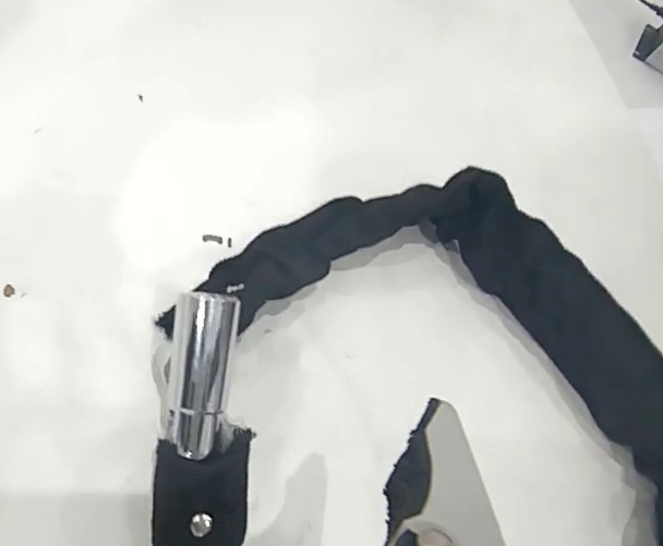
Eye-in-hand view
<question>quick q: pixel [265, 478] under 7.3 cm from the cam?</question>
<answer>No</answer>
